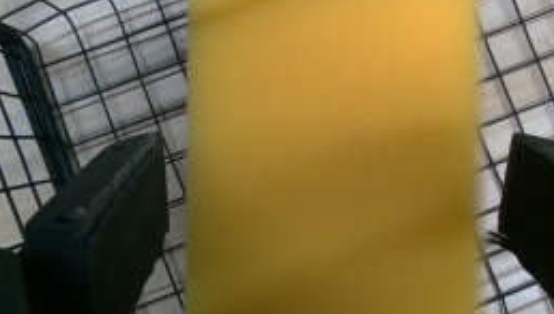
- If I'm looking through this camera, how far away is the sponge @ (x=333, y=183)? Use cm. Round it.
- 11 cm.
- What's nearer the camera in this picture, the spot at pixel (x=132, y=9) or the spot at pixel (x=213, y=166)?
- The spot at pixel (x=213, y=166).
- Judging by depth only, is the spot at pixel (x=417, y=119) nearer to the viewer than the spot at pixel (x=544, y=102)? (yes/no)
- Yes.
